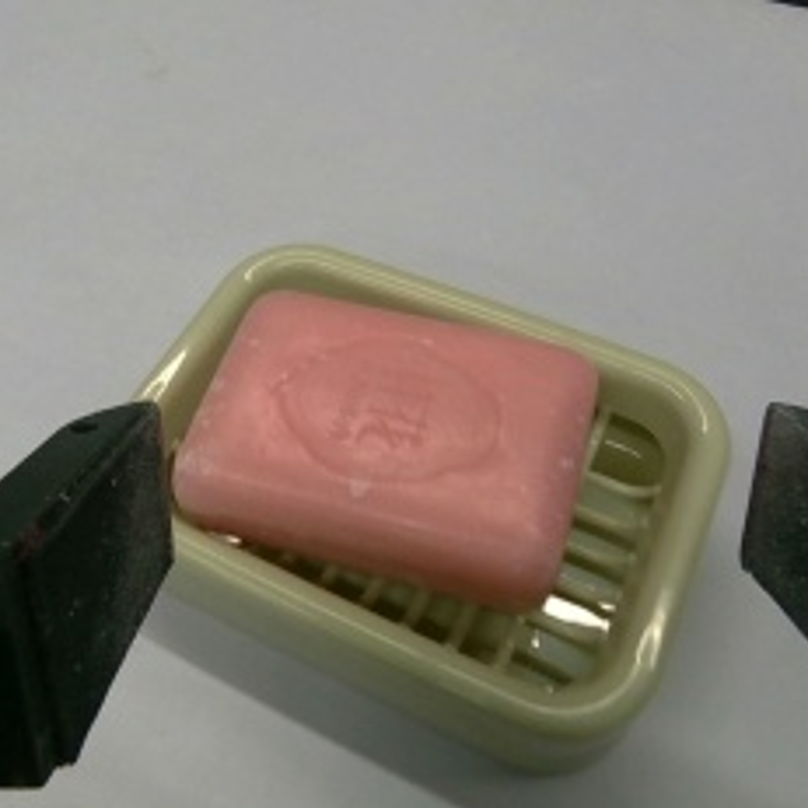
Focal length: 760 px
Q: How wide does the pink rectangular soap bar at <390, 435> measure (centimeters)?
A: ~7.5 centimeters
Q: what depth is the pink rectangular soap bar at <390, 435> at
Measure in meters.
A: ~0.146 meters
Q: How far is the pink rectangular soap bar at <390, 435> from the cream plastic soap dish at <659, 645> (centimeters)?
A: ~6.2 centimeters
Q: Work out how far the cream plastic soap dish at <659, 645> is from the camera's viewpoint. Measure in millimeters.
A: ~136 millimeters
